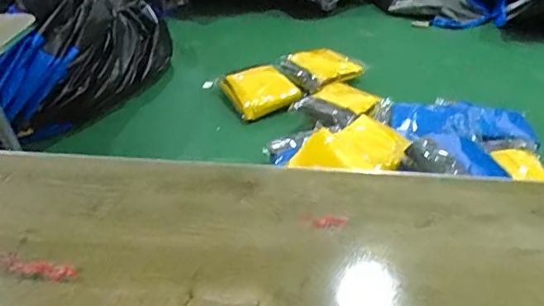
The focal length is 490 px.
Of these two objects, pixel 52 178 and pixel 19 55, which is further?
pixel 19 55

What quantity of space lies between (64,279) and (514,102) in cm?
187.1

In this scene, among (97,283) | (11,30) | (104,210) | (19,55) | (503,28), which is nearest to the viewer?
(97,283)

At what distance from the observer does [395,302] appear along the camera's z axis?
1.710 ft

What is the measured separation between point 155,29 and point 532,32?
62.32 inches

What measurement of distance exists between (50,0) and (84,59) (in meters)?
0.228

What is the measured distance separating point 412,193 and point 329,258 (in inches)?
6.31

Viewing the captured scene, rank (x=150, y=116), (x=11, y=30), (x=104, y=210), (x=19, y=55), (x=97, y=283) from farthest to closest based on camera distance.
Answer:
(x=150, y=116) → (x=19, y=55) → (x=11, y=30) → (x=104, y=210) → (x=97, y=283)

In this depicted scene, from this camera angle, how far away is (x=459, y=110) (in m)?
1.406

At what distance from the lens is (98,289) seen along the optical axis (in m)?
0.568

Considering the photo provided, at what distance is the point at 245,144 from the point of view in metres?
1.623

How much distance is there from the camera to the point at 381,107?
57.30 inches

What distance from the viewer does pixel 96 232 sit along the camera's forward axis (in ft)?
2.116

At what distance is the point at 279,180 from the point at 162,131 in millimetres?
1078

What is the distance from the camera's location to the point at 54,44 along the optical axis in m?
1.586

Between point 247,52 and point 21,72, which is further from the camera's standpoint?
point 247,52

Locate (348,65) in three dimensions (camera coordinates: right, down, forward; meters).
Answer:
(0.297, -0.339, 1.916)

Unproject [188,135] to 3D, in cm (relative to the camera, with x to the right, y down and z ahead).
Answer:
(-28.3, -6.1, 167.9)

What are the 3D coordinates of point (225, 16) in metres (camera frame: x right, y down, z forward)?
(-0.235, -0.685, 2.482)

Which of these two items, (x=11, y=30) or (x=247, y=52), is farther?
(x=247, y=52)

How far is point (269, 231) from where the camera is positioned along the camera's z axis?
0.628 meters

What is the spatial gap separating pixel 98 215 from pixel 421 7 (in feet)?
6.605

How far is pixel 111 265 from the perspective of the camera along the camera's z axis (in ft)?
1.949
